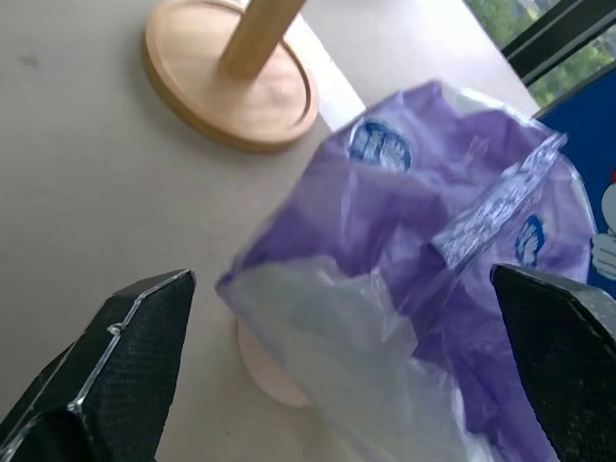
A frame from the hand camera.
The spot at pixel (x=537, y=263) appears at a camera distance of 13 cm.
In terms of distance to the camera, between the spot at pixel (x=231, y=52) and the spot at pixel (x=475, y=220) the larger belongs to the spot at pixel (x=231, y=52).
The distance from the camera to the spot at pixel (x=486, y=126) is 14 cm.
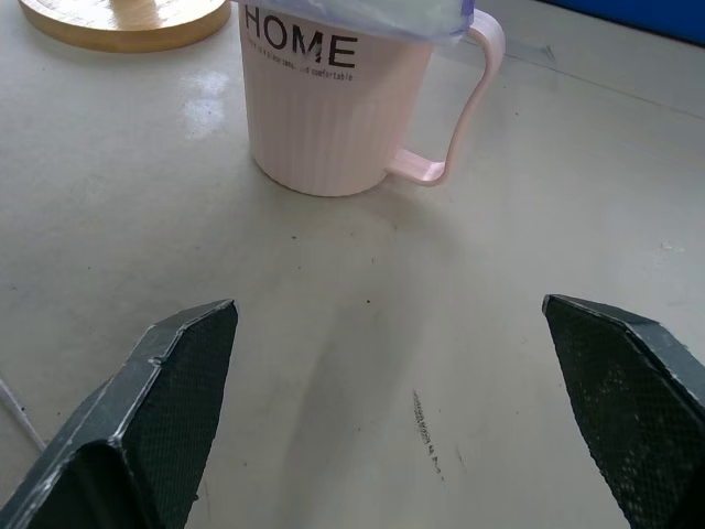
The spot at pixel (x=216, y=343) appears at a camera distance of 9 cm.
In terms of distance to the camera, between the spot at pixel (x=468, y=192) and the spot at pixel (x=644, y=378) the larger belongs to the spot at pixel (x=468, y=192).
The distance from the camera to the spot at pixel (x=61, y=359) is 14 cm.
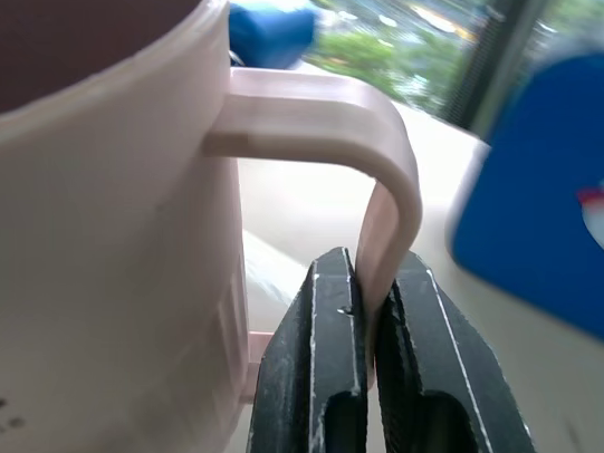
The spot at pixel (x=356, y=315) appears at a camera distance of 7 cm.
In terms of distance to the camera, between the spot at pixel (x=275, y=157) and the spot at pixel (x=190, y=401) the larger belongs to the spot at pixel (x=190, y=401).
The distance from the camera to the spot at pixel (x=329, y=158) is 6 cm.
